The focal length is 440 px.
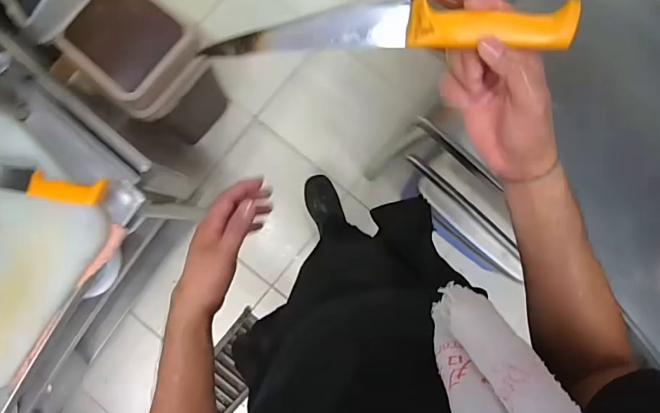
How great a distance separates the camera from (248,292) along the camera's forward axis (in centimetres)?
144.3

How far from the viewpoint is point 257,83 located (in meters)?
1.44

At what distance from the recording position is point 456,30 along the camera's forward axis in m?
0.30

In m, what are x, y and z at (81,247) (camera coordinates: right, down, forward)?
(-0.351, 0.056, 0.556)

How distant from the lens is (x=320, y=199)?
142.3cm

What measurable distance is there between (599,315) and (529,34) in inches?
10.14

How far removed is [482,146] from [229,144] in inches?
47.48

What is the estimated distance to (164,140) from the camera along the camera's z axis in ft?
4.65

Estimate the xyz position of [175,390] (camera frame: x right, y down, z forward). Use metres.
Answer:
(-0.163, 0.198, 0.426)

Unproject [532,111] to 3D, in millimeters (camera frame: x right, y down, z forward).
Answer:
(153, -71, 302)

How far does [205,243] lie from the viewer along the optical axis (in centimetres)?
46.7

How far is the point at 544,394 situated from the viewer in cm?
19.0

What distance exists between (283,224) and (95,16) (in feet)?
2.87

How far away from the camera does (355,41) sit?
0.34 metres

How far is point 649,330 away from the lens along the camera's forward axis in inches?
30.60
